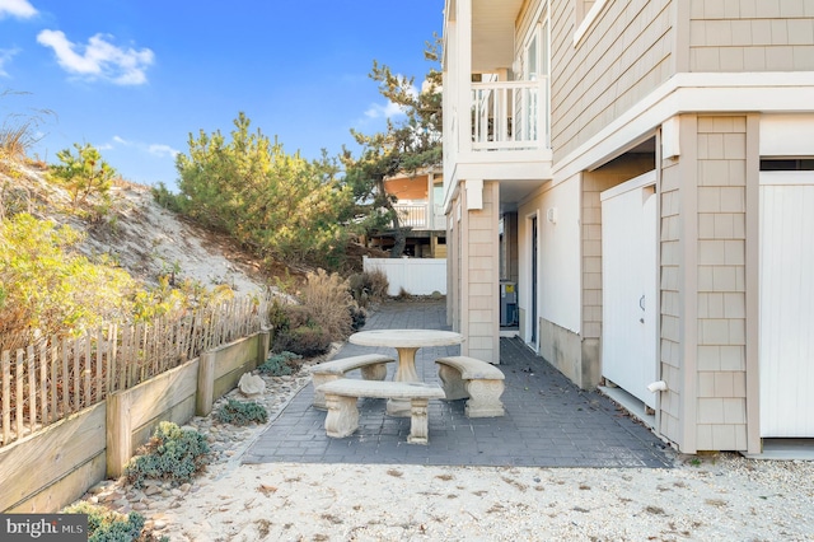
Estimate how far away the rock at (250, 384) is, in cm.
552.3
